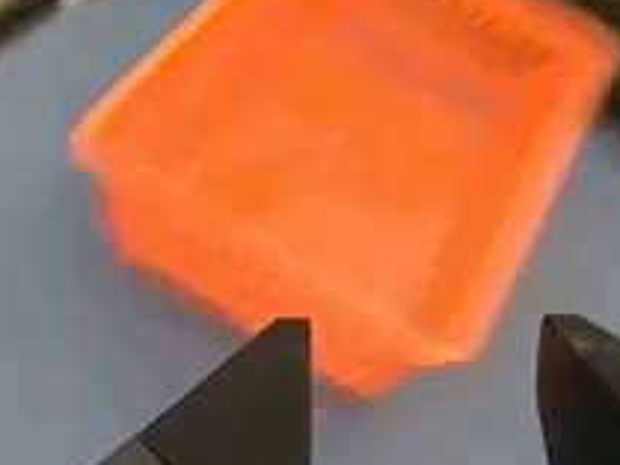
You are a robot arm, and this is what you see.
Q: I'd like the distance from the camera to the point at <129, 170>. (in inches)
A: 9.9in.
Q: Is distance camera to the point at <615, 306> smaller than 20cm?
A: No.
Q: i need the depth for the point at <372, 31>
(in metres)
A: 0.366m.
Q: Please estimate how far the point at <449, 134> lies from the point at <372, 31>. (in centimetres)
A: 5.0cm.
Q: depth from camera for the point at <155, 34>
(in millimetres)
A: 364mm.
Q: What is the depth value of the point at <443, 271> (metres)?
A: 0.315m.
